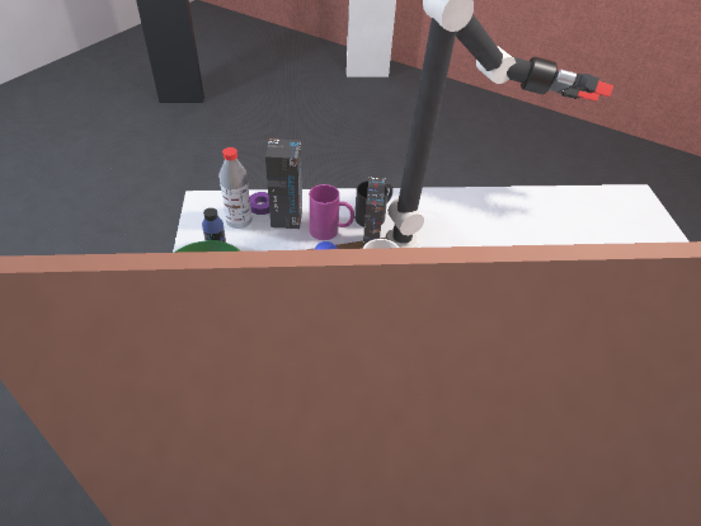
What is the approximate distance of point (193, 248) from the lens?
3.940 feet

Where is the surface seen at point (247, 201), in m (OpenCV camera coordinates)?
(-0.242, -0.144, 1.277)

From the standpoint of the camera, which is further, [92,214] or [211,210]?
[92,214]

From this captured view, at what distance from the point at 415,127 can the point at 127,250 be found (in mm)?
1542

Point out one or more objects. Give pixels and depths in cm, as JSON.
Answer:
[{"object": "mug", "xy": [327, 214], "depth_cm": 124.2}, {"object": "bottle", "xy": [212, 225], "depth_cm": 119.3}, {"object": "box", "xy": [373, 210], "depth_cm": 114.3}]

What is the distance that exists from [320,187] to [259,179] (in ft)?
4.44

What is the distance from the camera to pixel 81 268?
1.466 feet

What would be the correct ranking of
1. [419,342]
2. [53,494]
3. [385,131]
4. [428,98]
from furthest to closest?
[385,131] > [53,494] > [428,98] > [419,342]

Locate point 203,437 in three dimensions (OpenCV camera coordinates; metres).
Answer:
(-0.178, 0.212, 0.657)

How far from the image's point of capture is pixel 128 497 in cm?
76.4

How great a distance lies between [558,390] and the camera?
0.64 m

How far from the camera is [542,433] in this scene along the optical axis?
0.71 meters

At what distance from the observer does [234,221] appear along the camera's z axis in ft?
4.26

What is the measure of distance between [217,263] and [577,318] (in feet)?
1.14

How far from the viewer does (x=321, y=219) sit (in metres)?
1.25

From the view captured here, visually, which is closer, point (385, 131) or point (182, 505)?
point (182, 505)

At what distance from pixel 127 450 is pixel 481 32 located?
90.2cm

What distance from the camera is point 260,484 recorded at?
765 millimetres
